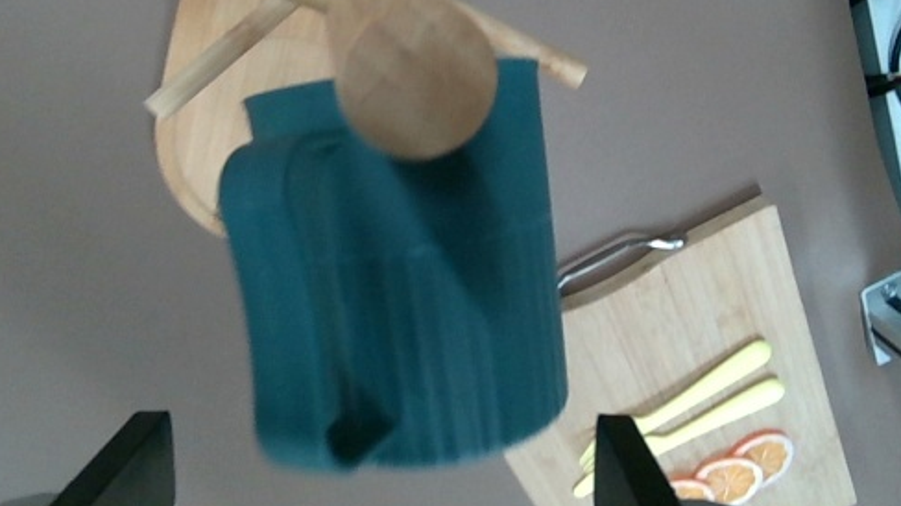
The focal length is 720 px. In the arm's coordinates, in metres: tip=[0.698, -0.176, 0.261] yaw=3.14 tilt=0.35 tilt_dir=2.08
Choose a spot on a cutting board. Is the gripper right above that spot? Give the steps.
Cutting board: at (647, 329)
Where the gripper would land: (324, 119)
Offset right in the picture ≈ 0.206 m
Offset up in the picture ≈ -0.161 m
Picture right, in the arm's axes = (cos(yaw), sin(yaw)) = (cos(3.14), sin(3.14)) = (-1.000, 0.002)
Picture up, in the arm's axes = (-sin(yaw), cos(yaw)) = (-0.002, -1.000)
Move = offset right × picture right + offset up × picture up = 0.206 × (-1.000, 0.002) + (-0.161) × (-0.002, -1.000) = (-0.206, 0.161) m
New position = tip + move = (0.698, -0.176) + (-0.206, 0.161) = (0.492, -0.015) m
Distance to move = √((-0.206)² + 0.161²) = 0.261 m
Lined up (within 0.02 m)? 0.261 ≥ 0.02, so no
